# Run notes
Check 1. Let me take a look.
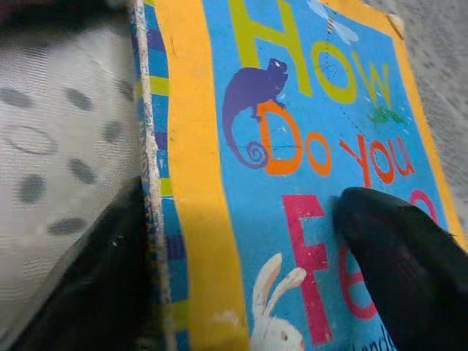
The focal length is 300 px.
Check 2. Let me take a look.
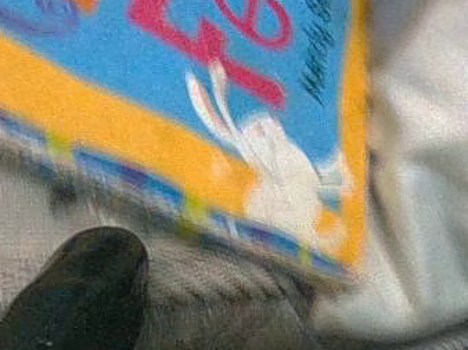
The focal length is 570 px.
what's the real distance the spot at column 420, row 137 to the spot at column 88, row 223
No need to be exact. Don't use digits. Seventy-nine millimetres
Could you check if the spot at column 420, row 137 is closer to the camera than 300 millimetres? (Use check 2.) Yes
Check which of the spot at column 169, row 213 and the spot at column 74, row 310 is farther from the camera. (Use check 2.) The spot at column 169, row 213
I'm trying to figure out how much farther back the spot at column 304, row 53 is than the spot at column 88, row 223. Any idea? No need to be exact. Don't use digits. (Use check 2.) Forty-seven millimetres
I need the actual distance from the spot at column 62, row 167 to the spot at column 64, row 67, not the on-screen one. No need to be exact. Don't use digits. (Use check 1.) Twenty-nine millimetres
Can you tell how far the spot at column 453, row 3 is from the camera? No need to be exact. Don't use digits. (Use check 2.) One hundred thirty-nine millimetres
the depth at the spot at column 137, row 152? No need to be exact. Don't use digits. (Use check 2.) One hundred twenty millimetres
